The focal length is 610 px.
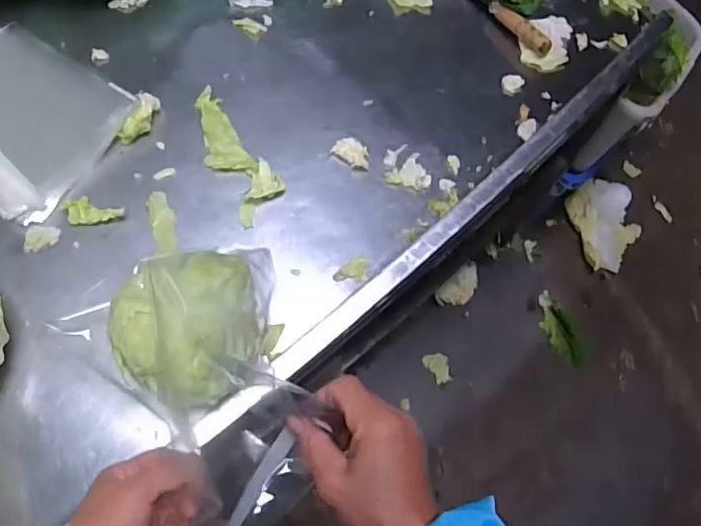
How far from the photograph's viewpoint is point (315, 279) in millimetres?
596

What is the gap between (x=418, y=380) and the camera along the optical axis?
1344 mm

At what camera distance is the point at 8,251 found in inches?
22.65

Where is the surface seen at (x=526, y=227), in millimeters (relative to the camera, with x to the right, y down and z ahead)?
(441, -95, 1472)

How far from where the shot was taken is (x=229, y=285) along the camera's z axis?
1.561 feet

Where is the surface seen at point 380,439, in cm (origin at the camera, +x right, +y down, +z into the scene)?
(2.0, 10.1, 34.8)

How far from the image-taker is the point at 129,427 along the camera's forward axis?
1.700 ft

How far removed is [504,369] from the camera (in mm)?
1387

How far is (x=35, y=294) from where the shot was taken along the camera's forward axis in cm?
56.0

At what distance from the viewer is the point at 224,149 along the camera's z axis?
62.8cm

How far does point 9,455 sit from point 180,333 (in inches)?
9.49

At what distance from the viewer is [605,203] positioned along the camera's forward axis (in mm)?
1525

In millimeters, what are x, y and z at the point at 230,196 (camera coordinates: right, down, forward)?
(-120, -68, 611)
